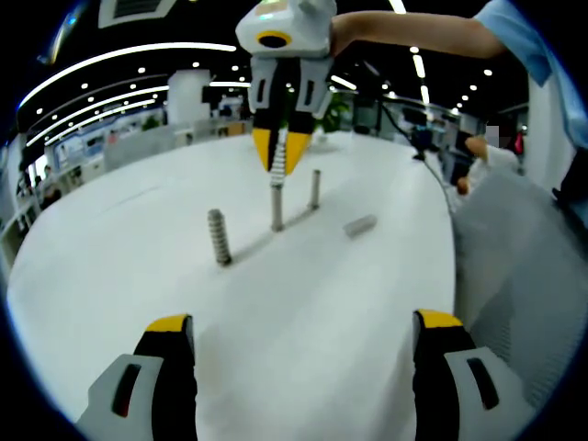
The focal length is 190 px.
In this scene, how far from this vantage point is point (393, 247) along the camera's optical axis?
0.220 m

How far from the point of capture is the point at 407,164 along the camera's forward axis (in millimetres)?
680

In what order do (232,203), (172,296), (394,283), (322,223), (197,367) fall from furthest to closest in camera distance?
(232,203)
(322,223)
(394,283)
(172,296)
(197,367)

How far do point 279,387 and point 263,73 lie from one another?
0.265m

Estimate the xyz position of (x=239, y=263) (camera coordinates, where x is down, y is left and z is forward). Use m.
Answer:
(0.039, 0.061, 0.189)

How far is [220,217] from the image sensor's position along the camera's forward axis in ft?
0.521

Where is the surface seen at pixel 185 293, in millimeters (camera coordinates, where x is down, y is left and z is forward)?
(63, 104, 148)

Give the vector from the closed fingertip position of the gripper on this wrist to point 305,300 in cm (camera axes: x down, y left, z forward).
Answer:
(0.5, -0.2, 4.0)

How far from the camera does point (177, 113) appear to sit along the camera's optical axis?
11.562 feet

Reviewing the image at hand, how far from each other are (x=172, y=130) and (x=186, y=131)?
1.922m

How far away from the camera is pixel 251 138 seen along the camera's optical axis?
1019 millimetres

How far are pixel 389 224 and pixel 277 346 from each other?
228 millimetres

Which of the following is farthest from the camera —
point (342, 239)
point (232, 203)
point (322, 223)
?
point (232, 203)

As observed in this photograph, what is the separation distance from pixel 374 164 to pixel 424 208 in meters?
0.307

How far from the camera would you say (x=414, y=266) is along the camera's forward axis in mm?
191

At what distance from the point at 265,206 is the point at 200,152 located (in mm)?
592

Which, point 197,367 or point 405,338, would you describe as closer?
point 197,367

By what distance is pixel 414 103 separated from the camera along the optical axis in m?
3.770

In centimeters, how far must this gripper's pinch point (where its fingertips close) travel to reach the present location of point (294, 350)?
3.0

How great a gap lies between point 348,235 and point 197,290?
0.183 meters

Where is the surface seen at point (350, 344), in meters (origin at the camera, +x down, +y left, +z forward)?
(0.088, -0.037, 0.119)

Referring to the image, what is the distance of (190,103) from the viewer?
357.8 cm

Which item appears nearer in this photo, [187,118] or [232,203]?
[232,203]

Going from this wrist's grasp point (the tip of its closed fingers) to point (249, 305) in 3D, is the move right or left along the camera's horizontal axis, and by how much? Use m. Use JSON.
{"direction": "left", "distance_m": 0.045}

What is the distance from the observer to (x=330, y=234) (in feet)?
0.785

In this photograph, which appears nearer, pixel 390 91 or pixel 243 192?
pixel 243 192

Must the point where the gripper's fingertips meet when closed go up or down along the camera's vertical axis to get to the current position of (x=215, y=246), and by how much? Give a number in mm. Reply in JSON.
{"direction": "up", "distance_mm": 38}
